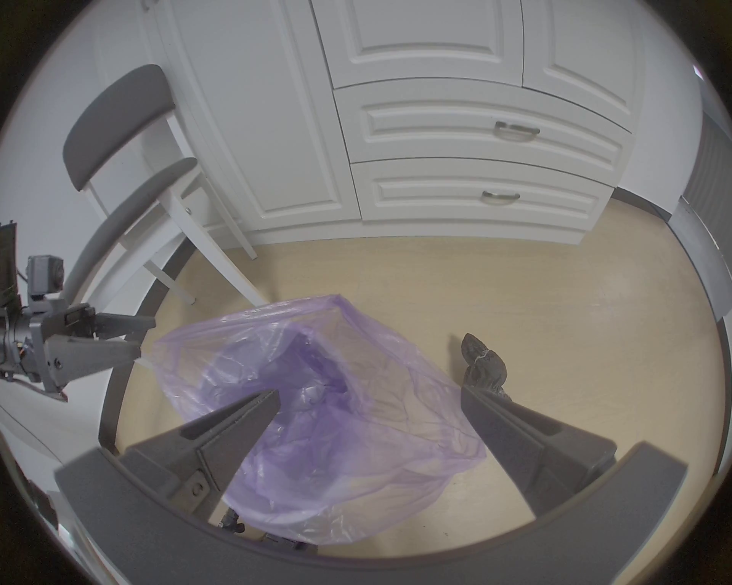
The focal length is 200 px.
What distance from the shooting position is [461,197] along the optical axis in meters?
0.47

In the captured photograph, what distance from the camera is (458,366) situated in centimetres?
38.6

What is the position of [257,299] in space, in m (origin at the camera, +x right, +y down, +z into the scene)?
(-0.244, 0.015, 0.413)

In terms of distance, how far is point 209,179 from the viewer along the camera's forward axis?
0.48 metres

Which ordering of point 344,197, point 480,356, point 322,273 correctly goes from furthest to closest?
1. point 322,273
2. point 344,197
3. point 480,356

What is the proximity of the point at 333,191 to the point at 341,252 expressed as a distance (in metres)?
0.20

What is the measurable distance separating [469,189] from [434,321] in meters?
0.36

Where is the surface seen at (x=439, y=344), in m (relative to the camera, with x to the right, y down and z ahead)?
(0.166, 0.115, 0.421)

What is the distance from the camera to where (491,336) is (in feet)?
1.33

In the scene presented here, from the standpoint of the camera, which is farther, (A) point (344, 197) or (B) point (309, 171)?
(A) point (344, 197)

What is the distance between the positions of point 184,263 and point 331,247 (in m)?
0.88

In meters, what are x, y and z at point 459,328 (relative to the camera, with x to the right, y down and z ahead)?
(0.219, 0.082, 0.433)

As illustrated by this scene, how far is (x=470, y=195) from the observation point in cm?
46.0

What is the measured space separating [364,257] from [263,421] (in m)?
0.57

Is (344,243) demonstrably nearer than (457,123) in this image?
No

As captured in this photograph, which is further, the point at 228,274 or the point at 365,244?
the point at 365,244

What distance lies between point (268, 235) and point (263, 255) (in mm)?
78

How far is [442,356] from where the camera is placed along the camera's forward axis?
404 millimetres

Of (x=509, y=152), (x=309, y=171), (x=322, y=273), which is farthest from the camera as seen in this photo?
(x=322, y=273)

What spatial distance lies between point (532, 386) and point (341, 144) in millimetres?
697

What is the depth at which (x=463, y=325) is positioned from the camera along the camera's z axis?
434mm

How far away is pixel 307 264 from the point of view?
2.109 feet

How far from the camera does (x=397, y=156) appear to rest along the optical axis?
412 millimetres
